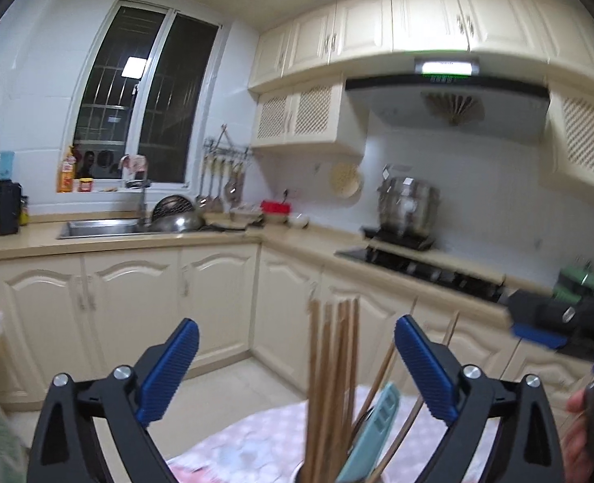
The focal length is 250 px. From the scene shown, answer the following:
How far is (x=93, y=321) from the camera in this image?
27.89 inches

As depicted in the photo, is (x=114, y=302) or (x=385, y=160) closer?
(x=114, y=302)

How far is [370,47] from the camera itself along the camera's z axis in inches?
35.97

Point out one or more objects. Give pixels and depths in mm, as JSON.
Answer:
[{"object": "tiled floor", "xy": [221, 392], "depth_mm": 1081}, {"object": "chopsticks", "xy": [331, 384], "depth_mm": 162}]

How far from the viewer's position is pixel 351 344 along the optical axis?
17.4 cm

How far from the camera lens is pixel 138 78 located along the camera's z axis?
1085mm

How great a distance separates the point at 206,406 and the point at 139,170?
4.067 feet

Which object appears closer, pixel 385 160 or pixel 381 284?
pixel 381 284

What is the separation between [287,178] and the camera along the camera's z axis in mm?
1923

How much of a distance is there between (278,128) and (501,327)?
5.257 ft

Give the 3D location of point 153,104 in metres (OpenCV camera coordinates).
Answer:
(-0.911, -0.886, 1.229)

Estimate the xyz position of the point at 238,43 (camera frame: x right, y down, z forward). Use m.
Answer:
(-0.429, -1.487, 1.398)

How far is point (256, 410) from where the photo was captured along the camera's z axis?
1.003m

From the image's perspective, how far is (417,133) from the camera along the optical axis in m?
1.227

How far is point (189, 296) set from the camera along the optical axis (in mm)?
1042

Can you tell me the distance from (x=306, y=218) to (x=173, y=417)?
1.475 m

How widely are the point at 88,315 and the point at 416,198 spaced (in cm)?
141.4
